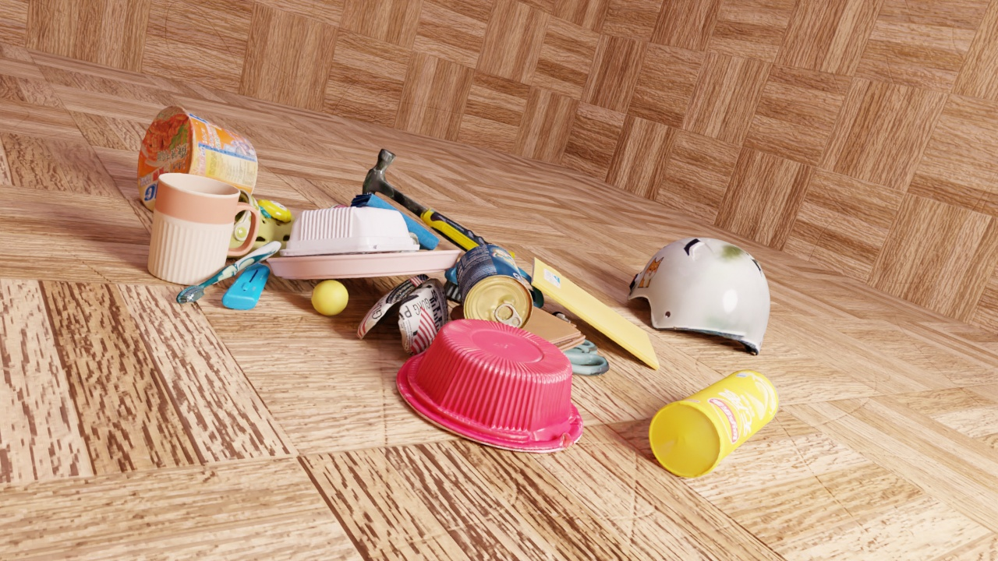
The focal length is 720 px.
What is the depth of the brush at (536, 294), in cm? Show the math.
Edges: (444, 288), (543, 295)
Real size parallel to the image plane ~ 13.7 cm
Size in the image = sqrt((543 - 444)**2 + (295 - 288)**2) = 99 px
Depth = focal length * real size / size in the image = 720 * 13.7 / 99 = 99.6 cm
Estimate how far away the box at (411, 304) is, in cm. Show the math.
Edges: (357, 336), (442, 285)
Real size parallel to the image plane ~ 11.3 cm
Size in the image = sqrt((442 - 357)**2 + (336 - 285)**2) = 99 px
Depth = focal length * real size / size in the image = 720 * 11.3 / 99 = 82.2 cm
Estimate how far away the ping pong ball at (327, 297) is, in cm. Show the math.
Edges: (311, 298), (349, 298)
Real size parallel to the image plane ~ 4.3 cm
Size in the image = 349 - 311 = 38 px
Depth = focal length * real size / size in the image = 720 * 4.3 / 38 = 81.5 cm
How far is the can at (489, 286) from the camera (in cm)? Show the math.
Edges: (492, 244), (492, 321)
Real size parallel to the image plane ~ 8.8 cm
Size in the image = 321 - 244 = 77 px
Depth = focal length * real size / size in the image = 720 * 8.8 / 77 = 82.3 cm
